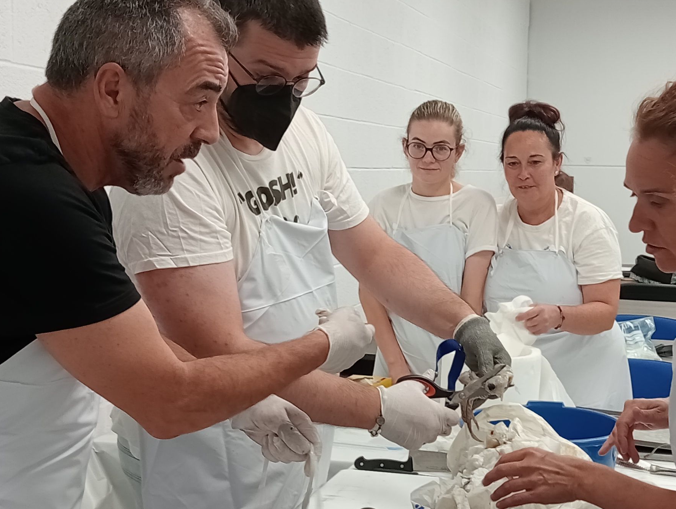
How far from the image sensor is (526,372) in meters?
2.56

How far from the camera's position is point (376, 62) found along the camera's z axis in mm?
5063

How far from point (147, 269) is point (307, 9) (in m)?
0.58

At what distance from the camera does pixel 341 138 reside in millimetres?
4571

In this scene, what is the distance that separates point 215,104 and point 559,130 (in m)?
2.59

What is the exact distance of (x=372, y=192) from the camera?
200 inches

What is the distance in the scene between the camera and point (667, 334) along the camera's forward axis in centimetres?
450

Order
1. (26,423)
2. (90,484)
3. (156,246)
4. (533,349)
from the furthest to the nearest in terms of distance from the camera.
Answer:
(533,349), (90,484), (156,246), (26,423)

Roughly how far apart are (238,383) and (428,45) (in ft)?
15.9

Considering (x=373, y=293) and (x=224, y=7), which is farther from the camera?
(x=373, y=293)

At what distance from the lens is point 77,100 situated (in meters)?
1.49

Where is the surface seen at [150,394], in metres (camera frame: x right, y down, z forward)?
(-0.25, 0.19, 1.40)

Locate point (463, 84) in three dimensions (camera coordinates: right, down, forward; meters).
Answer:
(0.87, -1.17, 7.16)

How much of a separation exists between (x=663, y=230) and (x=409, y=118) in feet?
10.6

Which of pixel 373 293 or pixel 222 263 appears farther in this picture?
pixel 373 293

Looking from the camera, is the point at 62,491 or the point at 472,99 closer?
the point at 62,491

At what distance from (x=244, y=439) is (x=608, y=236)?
1980 mm

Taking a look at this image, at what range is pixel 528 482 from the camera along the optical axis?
4.90 ft

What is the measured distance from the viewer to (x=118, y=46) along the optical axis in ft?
4.78

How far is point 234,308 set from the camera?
1883 mm

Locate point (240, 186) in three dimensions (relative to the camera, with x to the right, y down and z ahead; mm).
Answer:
(-189, -133, 2066)

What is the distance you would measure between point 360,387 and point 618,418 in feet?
1.99

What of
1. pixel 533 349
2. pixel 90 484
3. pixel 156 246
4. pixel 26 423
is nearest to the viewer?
pixel 26 423
